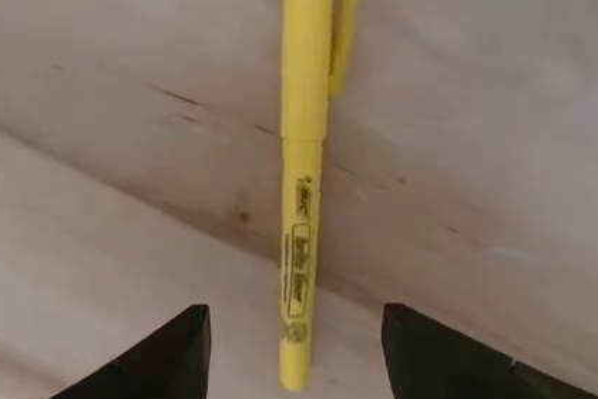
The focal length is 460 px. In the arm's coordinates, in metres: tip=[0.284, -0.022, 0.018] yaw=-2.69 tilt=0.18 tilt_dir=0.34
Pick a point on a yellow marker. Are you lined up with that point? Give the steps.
Yellow marker: pixel (296, 201)
Spot straight below the gripper: (309, 289)
Offset right in the image ≈ -0.004 m
Offset up in the image ≈ 0.025 m
Image right, in the arm's axes = (cos(yaw), sin(yaw)) = (cos(-2.69), sin(-2.69)) = (-0.900, -0.436)
Image up, in the arm's axes = (-sin(yaw), cos(yaw)) = (0.436, -0.900)
Move = offset right · image right + offset up · image up = -0.004 · (-0.900, -0.436) + 0.025 · (0.436, -0.900) = (0.015, -0.021) m
Target = tip + move = (0.284, -0.022) + (0.015, -0.021) = (0.299, -0.043) m
Length of the move = √(0.015² + (-0.021)²) = 0.026 m
Lined up (within 0.02 m)? 0.026 ≥ 0.02, so no
